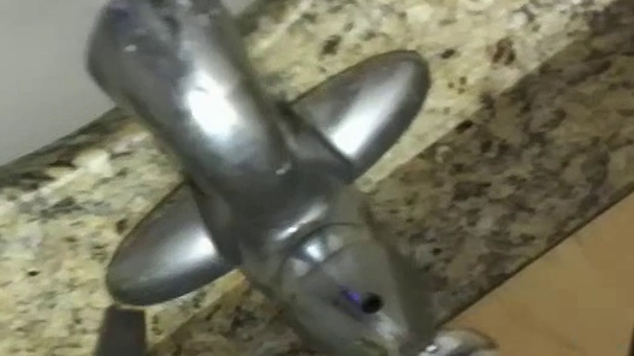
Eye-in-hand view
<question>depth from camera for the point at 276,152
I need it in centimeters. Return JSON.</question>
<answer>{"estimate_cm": 26.8}</answer>
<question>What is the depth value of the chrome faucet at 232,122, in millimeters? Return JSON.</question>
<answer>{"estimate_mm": 252}</answer>
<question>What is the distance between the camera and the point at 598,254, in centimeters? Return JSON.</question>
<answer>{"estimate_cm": 35.4}</answer>
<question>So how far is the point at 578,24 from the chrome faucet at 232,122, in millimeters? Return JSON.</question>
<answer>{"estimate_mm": 222}</answer>
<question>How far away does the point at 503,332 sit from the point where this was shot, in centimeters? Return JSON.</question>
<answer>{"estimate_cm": 35.0}</answer>
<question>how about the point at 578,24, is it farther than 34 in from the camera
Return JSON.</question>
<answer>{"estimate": false}</answer>
